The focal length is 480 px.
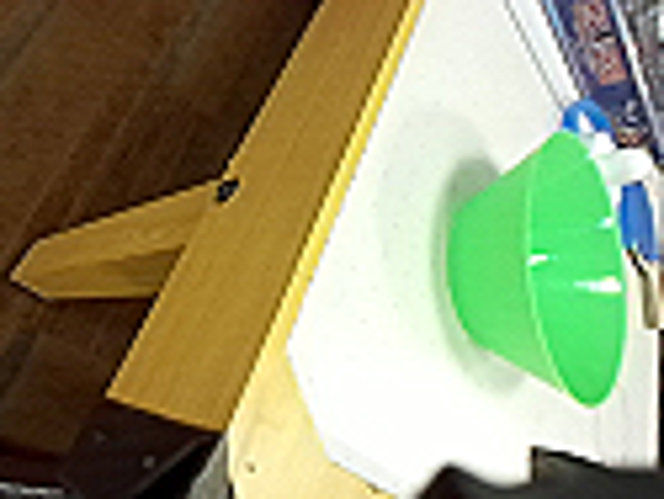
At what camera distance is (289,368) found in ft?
0.78

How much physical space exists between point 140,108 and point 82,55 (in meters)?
0.15

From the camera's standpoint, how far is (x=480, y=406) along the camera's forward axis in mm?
399

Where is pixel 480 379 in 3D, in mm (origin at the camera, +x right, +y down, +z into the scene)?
(120, 106, 402)

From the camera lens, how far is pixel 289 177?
12.28 inches

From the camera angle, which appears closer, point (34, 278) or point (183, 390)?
point (183, 390)

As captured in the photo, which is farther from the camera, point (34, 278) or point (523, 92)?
point (34, 278)

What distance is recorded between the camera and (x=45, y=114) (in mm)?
891

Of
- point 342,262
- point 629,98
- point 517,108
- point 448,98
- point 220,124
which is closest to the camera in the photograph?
point 342,262

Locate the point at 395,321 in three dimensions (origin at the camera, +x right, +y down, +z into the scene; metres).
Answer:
(0.042, 0.048, 0.326)

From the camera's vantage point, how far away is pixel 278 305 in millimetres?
237

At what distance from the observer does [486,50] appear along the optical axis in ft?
1.60

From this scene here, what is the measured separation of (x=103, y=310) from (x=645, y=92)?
3.141ft

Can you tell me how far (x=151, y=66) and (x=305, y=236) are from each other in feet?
3.26

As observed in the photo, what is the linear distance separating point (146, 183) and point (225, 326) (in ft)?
2.84

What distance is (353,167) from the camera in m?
0.28

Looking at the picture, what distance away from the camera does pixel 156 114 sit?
1.06m

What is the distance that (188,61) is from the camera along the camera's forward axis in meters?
1.14

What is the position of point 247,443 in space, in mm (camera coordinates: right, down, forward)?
(-36, 82, 202)

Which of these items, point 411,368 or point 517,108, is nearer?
point 411,368

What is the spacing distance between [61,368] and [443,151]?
0.81 meters

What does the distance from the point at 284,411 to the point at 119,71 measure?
1.01 m

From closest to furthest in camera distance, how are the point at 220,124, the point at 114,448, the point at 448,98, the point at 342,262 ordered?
the point at 114,448
the point at 342,262
the point at 448,98
the point at 220,124
